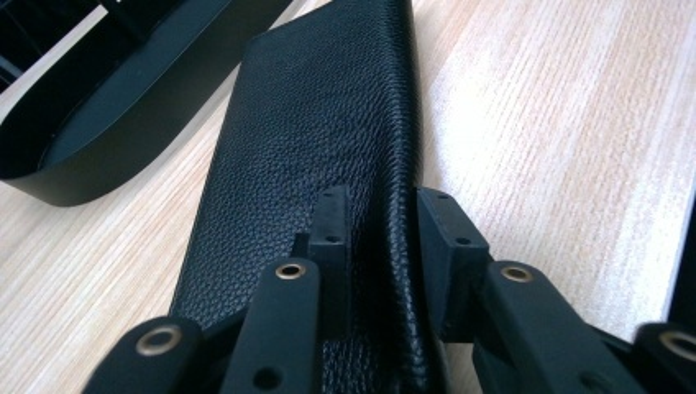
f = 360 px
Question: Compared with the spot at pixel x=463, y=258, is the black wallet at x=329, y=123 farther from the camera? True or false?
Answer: true

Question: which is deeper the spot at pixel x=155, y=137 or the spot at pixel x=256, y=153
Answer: the spot at pixel x=155, y=137

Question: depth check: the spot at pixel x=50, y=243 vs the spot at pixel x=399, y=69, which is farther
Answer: the spot at pixel x=50, y=243

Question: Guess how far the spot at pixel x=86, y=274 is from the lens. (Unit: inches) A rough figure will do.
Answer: about 7 inches

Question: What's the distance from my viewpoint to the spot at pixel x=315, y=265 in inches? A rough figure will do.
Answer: about 3 inches

